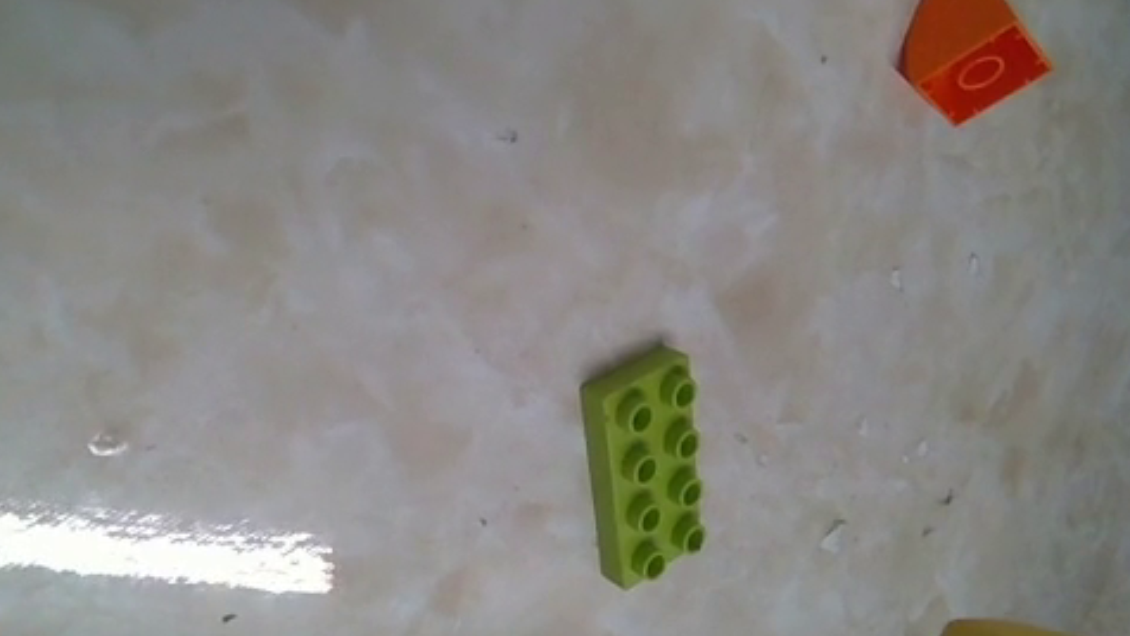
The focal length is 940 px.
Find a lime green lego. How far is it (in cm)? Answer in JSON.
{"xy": [639, 404], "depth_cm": 24.1}
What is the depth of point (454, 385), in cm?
22.3
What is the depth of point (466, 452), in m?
0.230
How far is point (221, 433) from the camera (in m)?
0.191
